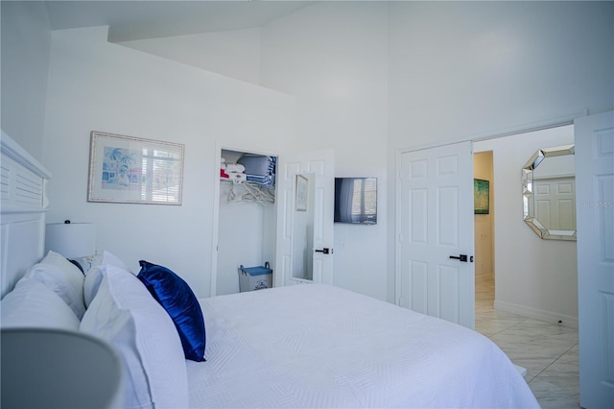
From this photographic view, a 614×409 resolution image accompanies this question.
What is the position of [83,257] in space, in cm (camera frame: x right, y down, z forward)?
(-178, 42, 228)

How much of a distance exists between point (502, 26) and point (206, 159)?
331 centimetres

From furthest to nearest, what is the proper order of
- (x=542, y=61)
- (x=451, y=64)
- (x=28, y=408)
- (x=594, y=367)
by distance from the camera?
(x=451, y=64)
(x=542, y=61)
(x=594, y=367)
(x=28, y=408)

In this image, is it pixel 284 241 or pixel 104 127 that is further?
pixel 284 241

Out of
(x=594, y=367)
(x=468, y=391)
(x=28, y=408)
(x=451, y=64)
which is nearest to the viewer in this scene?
(x=28, y=408)

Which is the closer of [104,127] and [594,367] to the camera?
[594,367]

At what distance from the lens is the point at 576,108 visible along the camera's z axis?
2266 millimetres

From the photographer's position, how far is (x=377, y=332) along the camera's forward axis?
152 cm

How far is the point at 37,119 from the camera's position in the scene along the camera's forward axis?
2275 mm

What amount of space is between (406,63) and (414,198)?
167cm

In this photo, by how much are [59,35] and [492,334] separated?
543cm

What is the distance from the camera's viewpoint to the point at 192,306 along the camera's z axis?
4.22 feet

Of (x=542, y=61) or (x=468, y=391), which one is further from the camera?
(x=542, y=61)

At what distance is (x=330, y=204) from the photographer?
11.5ft

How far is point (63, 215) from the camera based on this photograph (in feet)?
8.44

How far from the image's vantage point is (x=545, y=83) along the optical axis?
2436 mm

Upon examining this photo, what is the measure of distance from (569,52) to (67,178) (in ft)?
14.5

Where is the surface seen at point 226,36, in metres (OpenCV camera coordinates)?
(-1.25, -2.63, 4.46)

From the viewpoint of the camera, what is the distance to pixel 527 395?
147 cm

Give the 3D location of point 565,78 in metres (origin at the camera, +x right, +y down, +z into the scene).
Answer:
(2.11, -1.03, 2.33)

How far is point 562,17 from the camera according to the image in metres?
2.35

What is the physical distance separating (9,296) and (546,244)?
5.21 metres

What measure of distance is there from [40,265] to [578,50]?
3856mm
